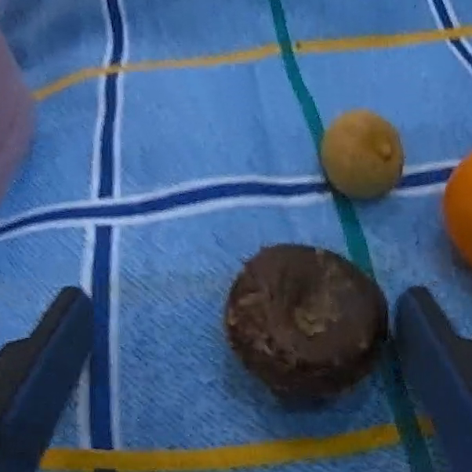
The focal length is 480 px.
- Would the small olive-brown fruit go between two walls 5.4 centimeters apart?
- yes
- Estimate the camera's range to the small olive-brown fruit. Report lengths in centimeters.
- 13.6 centimeters
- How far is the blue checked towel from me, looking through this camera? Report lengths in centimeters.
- 21.6 centimeters
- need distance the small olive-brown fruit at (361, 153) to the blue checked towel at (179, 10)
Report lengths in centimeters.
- 12.4 centimeters
